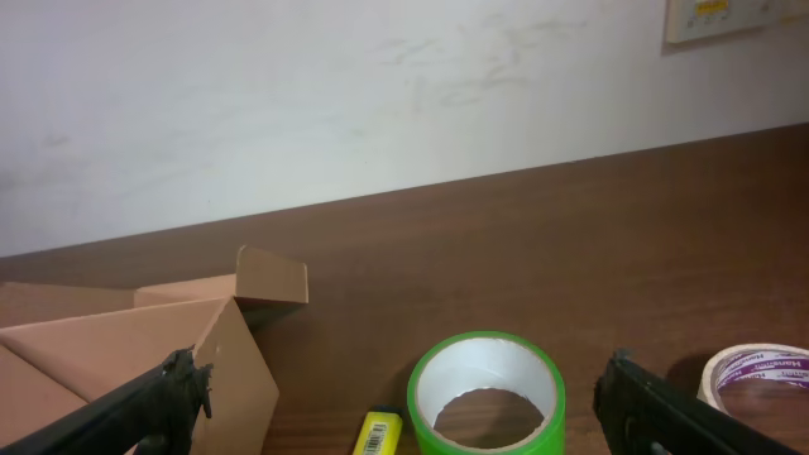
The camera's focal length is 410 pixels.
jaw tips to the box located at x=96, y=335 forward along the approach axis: 16.2 cm
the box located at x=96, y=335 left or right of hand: left
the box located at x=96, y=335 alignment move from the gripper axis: left: 22.2 cm, then down: 12.4 cm
